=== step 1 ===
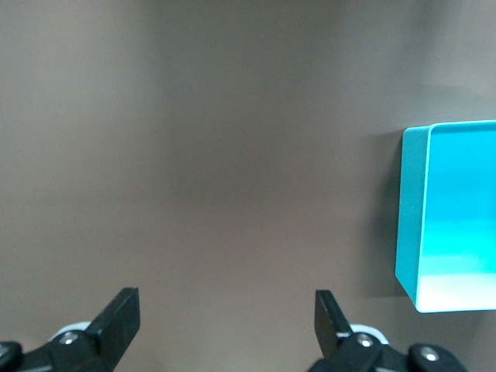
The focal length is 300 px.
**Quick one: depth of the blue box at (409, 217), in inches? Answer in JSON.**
{"answer_in": 18.8}

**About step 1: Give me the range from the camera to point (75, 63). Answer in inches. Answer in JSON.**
{"answer_in": 18.0}

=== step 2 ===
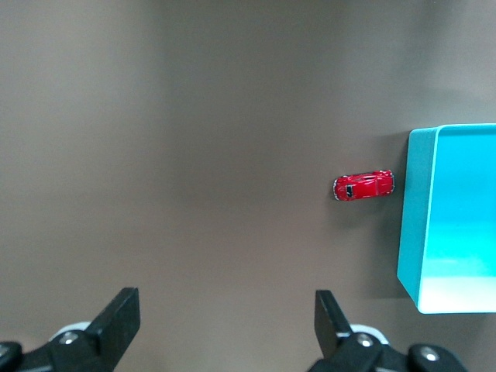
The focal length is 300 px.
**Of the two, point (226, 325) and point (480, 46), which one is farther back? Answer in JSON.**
{"answer": "point (226, 325)"}

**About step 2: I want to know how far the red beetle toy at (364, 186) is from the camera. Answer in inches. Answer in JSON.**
{"answer_in": 19.0}

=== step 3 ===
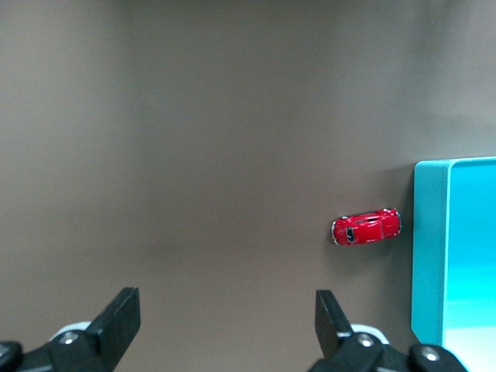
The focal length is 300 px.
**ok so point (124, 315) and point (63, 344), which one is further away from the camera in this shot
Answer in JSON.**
{"answer": "point (124, 315)"}

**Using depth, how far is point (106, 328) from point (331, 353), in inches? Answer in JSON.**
{"answer_in": 3.5}

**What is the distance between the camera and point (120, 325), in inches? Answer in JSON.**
{"answer_in": 5.1}

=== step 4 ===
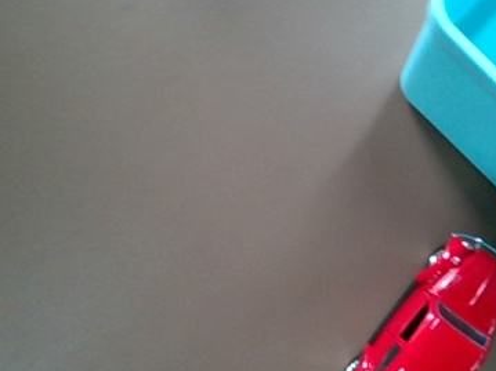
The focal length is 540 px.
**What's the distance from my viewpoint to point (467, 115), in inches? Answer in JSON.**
{"answer_in": 6.5}

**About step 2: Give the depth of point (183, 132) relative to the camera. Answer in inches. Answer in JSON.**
{"answer_in": 19.0}

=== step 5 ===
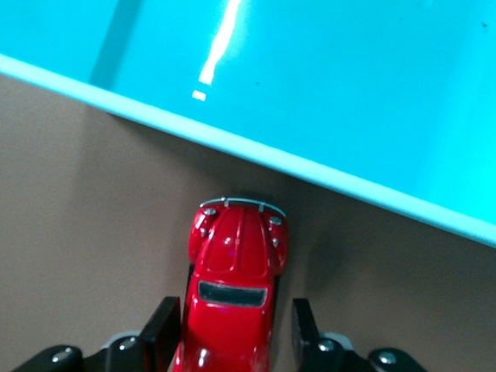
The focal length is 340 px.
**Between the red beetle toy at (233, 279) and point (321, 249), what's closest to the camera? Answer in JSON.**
{"answer": "red beetle toy at (233, 279)"}

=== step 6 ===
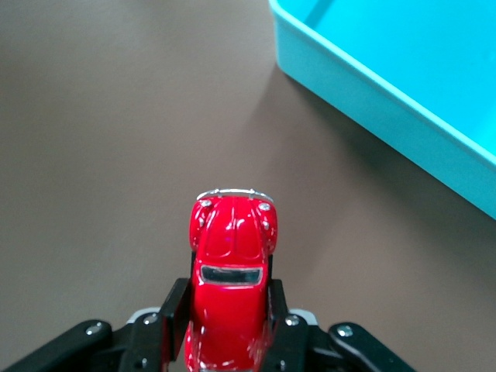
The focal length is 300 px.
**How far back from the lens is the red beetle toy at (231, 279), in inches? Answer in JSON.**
{"answer_in": 5.4}

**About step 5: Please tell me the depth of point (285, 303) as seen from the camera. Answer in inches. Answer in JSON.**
{"answer_in": 7.3}

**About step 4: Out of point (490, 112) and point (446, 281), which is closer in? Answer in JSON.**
{"answer": "point (490, 112)"}

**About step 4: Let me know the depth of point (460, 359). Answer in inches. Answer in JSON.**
{"answer_in": 6.3}

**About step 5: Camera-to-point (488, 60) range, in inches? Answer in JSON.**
{"answer_in": 7.2}

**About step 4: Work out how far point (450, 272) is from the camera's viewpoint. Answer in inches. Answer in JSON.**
{"answer_in": 6.8}

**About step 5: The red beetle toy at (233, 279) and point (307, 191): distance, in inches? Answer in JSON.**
{"answer_in": 2.9}

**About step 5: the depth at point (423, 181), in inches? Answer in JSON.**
{"answer_in": 7.1}

